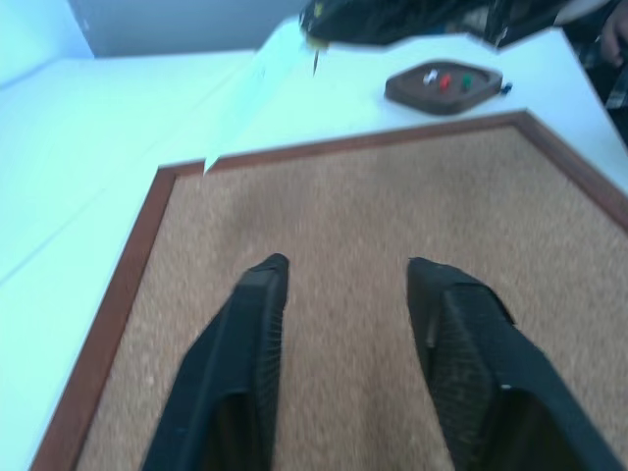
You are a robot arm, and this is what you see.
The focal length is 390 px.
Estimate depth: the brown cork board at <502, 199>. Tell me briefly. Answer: Somewhere near 22.3 cm.
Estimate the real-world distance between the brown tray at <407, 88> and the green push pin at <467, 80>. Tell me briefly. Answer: About 5.4 cm, straight-line.
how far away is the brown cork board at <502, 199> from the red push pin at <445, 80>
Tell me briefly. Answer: approx 18.4 cm
